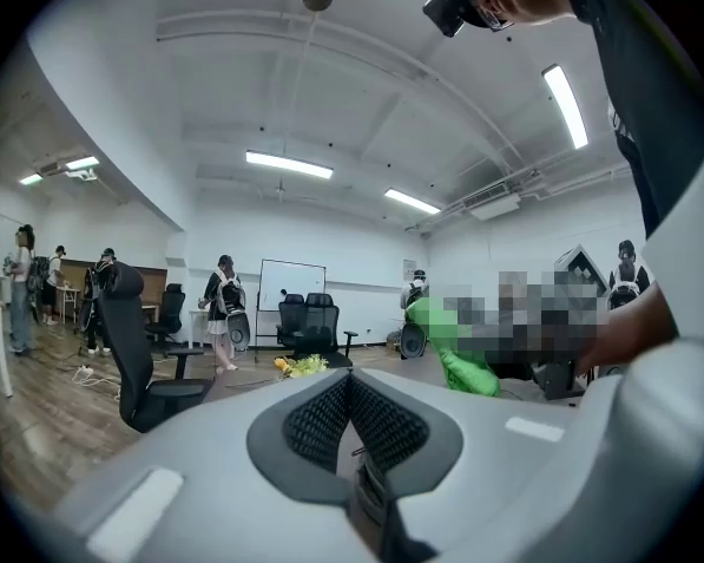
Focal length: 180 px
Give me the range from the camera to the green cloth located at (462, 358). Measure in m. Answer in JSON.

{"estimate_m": 0.18}

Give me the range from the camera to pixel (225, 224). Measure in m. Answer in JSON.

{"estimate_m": 2.83}

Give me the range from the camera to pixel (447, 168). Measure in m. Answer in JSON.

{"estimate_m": 2.62}

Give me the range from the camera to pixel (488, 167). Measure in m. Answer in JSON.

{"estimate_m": 2.33}

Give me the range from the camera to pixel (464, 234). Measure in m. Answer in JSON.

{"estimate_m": 3.72}

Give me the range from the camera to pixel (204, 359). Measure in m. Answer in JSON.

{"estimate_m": 2.10}

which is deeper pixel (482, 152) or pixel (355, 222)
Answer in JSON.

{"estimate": "pixel (355, 222)"}

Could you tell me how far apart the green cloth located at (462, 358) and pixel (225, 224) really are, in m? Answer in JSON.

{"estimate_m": 3.83}

